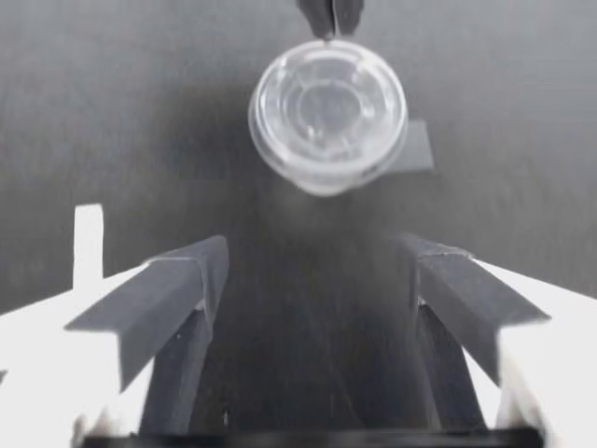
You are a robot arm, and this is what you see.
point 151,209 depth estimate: 19.4 centimetres.
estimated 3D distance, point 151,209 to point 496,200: 11.4 centimetres.
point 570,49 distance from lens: 21.9 centimetres.
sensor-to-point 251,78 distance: 21.1 centimetres.
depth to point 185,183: 19.7 centimetres.
